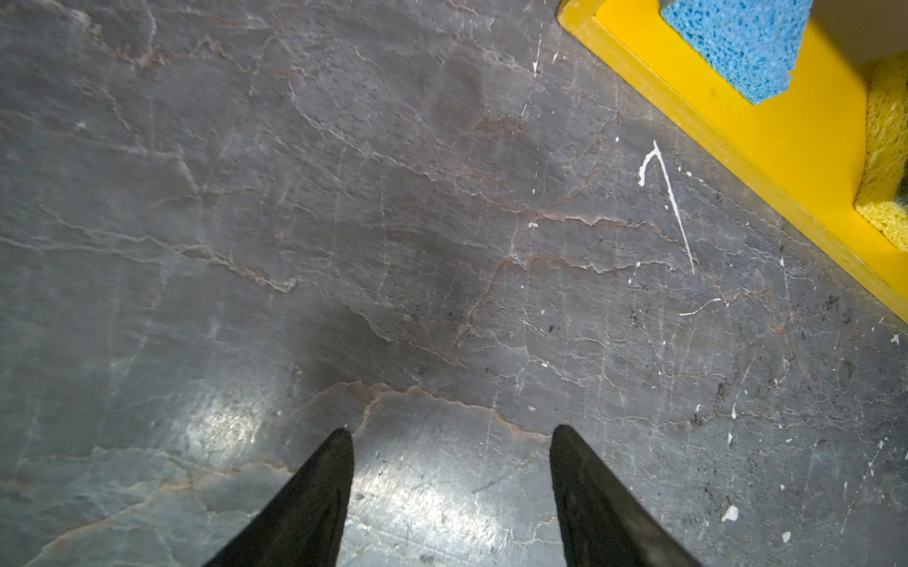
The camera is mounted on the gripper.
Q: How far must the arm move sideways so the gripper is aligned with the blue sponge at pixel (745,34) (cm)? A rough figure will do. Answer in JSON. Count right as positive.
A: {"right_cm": 14}
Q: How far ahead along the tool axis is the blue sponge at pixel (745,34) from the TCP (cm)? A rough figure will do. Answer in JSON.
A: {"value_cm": 12}
